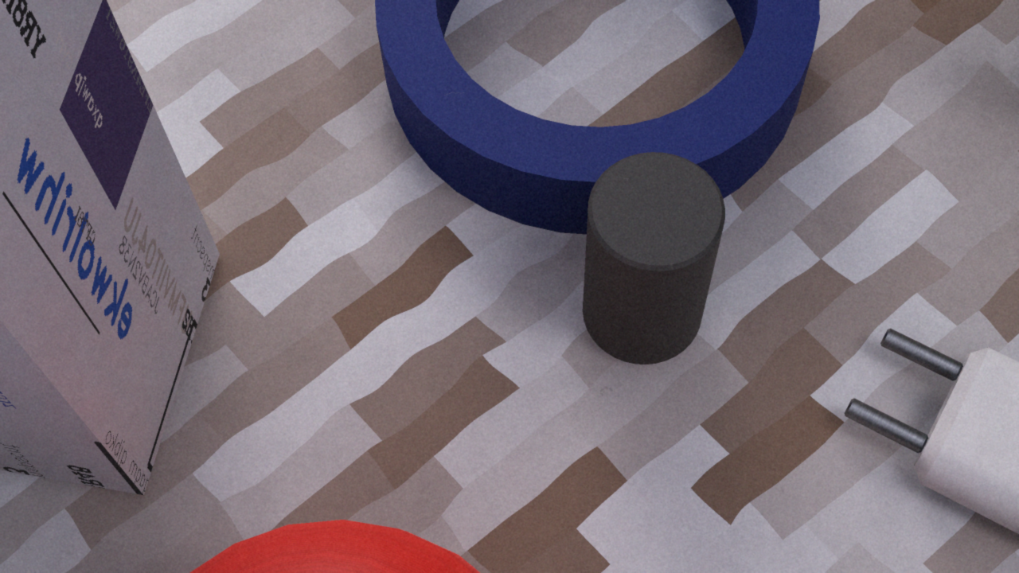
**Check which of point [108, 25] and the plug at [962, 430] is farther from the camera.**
plug at [962, 430]

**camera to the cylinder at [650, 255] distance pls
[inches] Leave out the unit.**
10.6

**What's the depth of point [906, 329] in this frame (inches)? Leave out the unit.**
12.3

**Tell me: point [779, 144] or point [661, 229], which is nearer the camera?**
point [661, 229]

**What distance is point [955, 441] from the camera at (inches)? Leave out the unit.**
11.2

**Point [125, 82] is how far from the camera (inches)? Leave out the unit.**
10.0

